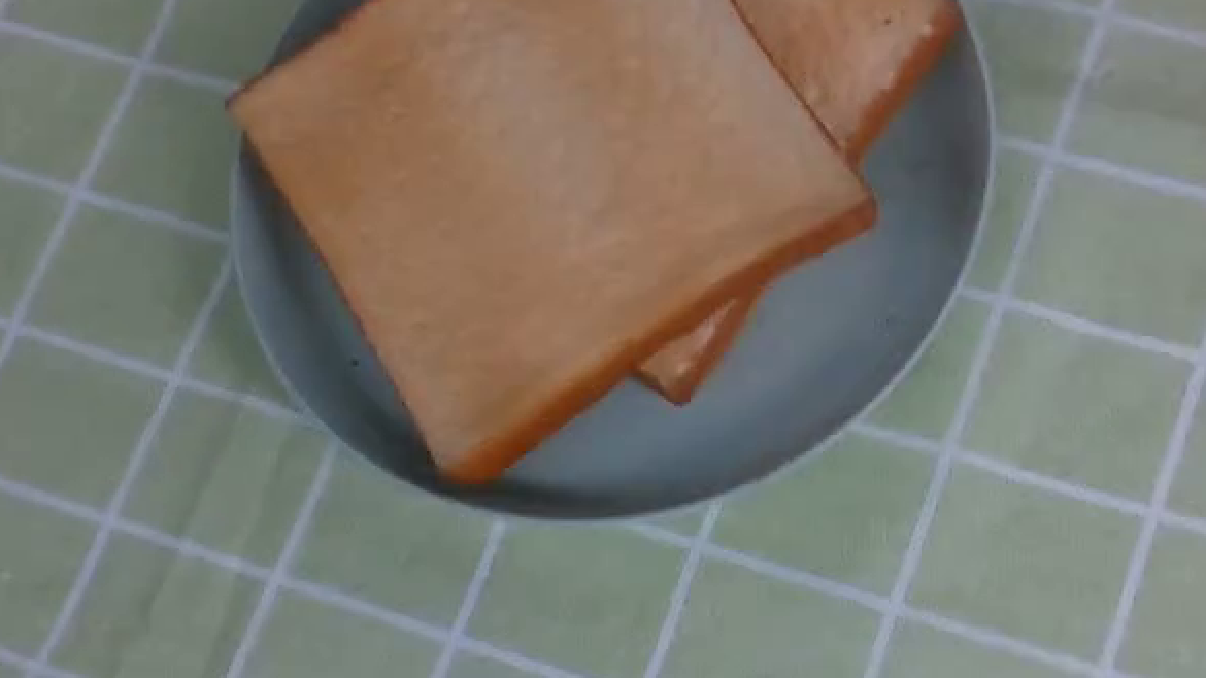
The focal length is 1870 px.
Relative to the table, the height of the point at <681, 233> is 1.5 in.
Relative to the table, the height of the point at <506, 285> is 1.3 in.
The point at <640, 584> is 0.0 in above the table.
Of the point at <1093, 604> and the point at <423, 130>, the point at <423, 130> is higher.
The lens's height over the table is 16.2 in.
